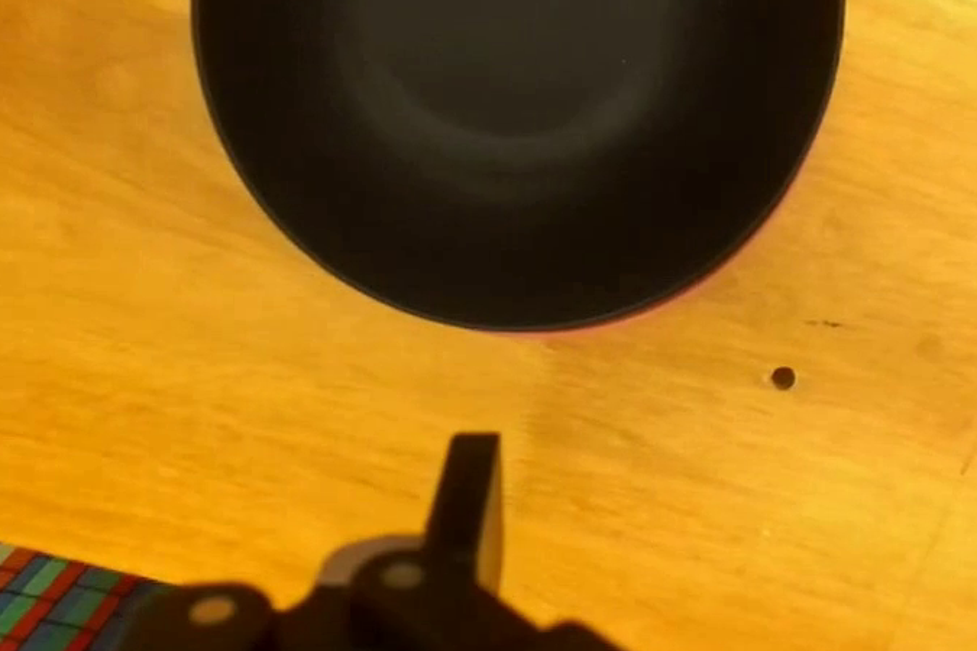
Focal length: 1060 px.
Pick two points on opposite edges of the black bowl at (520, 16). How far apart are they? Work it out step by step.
True size ≈ 17.5 cm
Opposite edges: (203, 81), (831, 81)
Size in pixels = 831 − 203 = 628 px
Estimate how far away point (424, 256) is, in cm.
33.6
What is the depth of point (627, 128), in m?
0.361
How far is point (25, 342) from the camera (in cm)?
39.7
